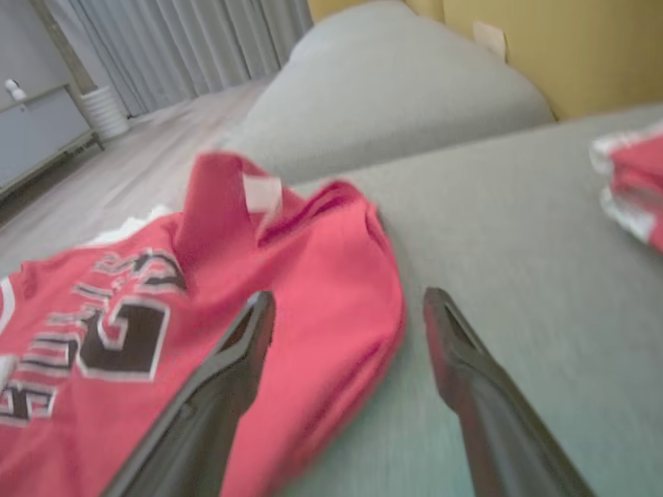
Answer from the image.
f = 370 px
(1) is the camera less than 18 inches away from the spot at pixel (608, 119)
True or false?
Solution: True
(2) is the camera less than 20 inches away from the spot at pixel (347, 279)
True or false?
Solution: True
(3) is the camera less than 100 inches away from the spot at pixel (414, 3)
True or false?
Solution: True
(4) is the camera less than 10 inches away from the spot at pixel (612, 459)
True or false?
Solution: True
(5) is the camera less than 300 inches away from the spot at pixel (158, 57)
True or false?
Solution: True
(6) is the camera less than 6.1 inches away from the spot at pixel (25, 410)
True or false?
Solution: False
